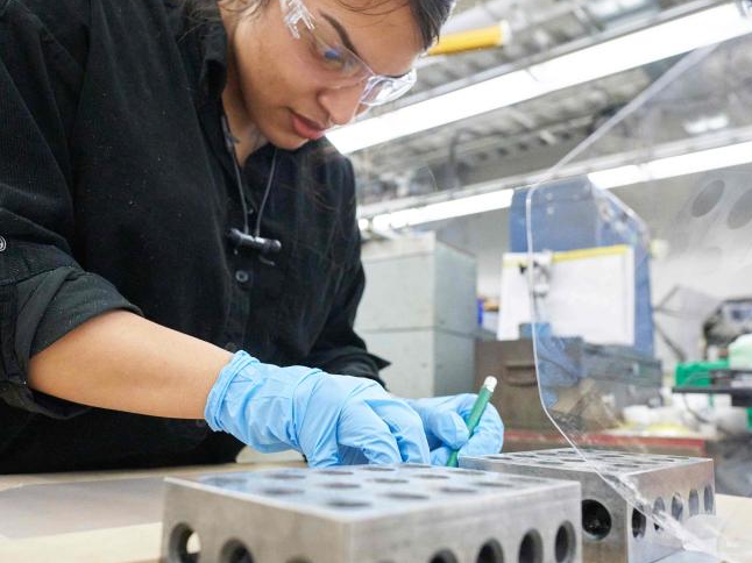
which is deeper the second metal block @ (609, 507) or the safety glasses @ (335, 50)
The safety glasses, by depth.
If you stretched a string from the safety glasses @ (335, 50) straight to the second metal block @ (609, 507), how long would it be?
The distance is about 0.416 m.
